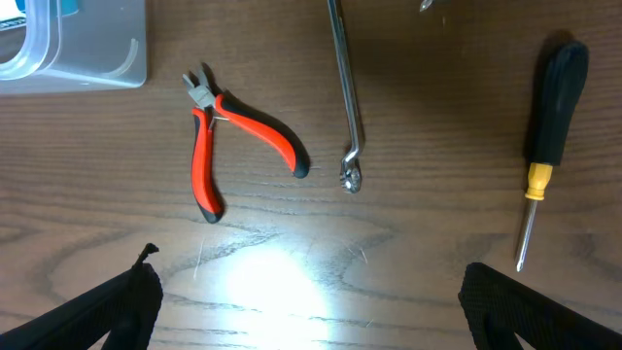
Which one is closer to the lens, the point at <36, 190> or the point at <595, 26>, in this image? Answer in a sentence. It's the point at <595, 26>.
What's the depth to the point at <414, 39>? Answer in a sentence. I'd estimate 21.1 centimeters.
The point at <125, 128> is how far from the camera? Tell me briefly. Somewhere near 23.4 centimeters.
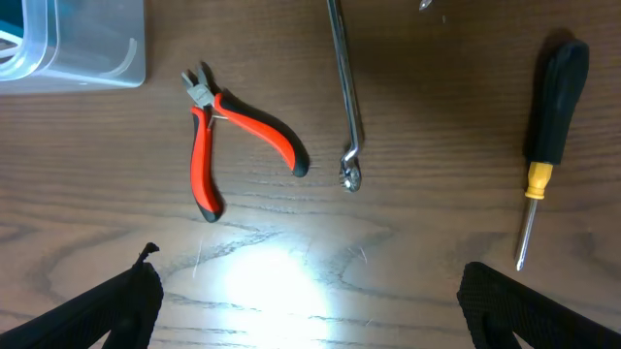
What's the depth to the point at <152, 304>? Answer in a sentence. I'd estimate 9.1 centimeters.
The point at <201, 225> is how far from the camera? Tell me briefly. Somewhere near 23.6 centimeters.
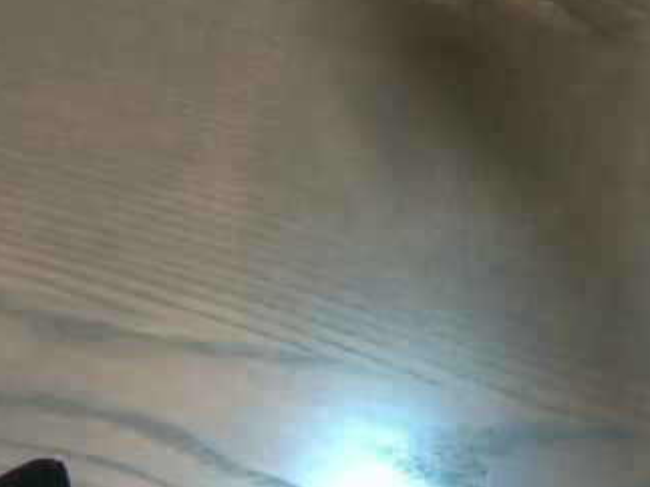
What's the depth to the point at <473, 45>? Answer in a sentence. I'd estimate 31.2 centimeters.
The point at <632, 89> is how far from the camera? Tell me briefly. Somewhere near 29.8 centimeters.
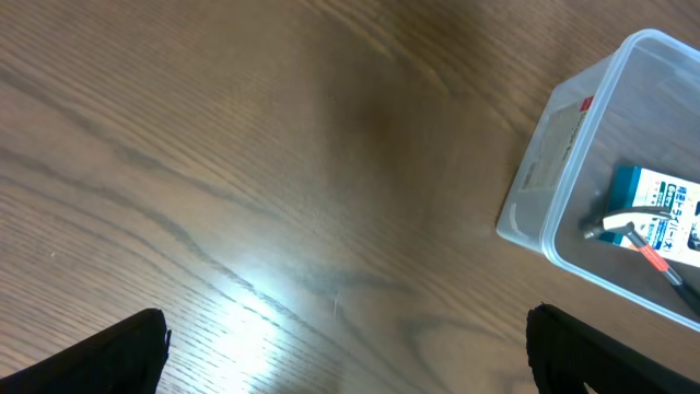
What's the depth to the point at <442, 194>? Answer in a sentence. I'd estimate 34.3 centimeters.
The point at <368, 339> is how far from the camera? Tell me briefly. Somewhere near 33.8 centimeters.
